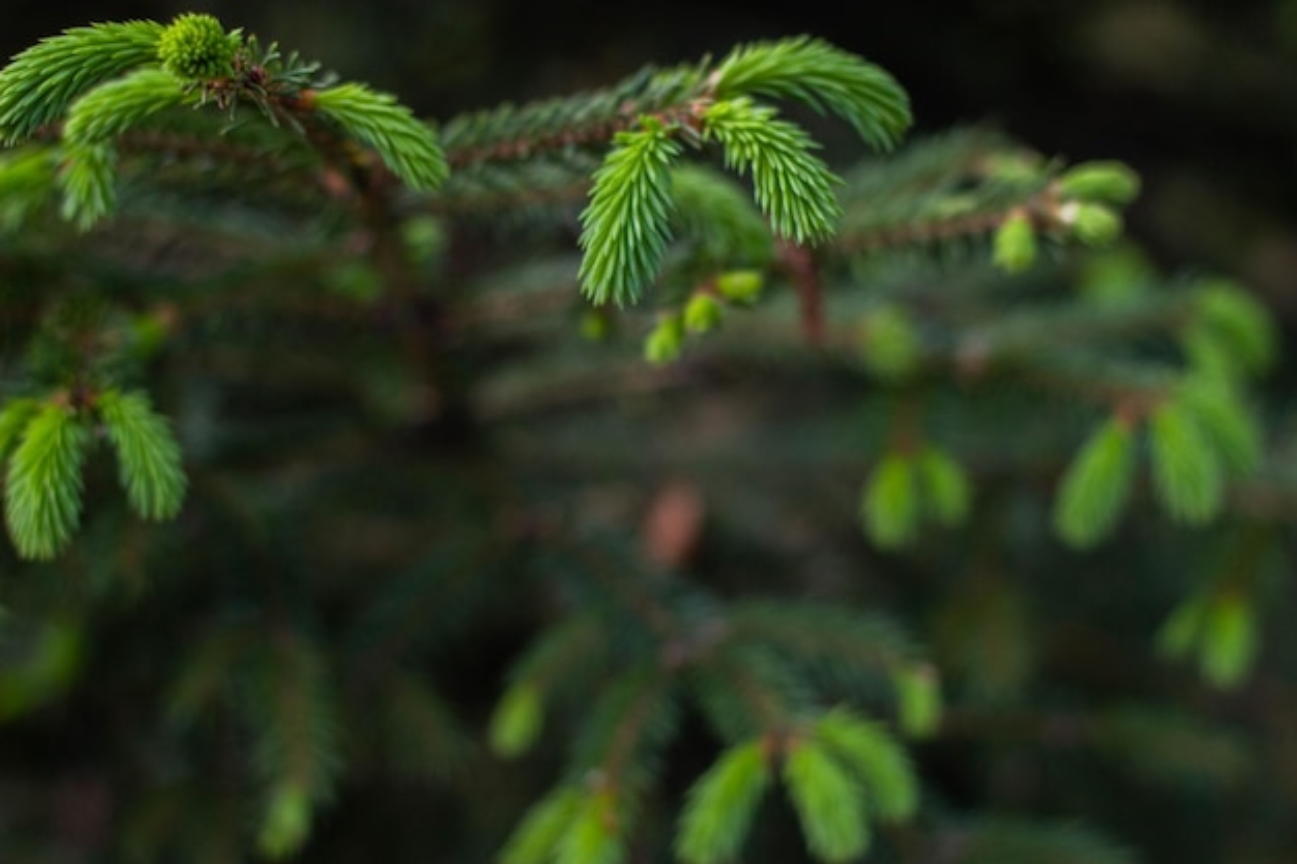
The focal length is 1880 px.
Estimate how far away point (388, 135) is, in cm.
45.4
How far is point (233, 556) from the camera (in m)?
0.619
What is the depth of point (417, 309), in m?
0.618
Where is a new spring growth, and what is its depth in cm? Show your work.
Pixel: (197, 48)
Edge pixels: (158, 42), (237, 52)
Span in the image = √((237 − 158)² + (52 − 42)²) = 80 px
Actual span ≈ 1.8 cm
Distance from the camera = focal length × actual span / span in the image = 1880 × 1.8 / 80 = 42.3 cm
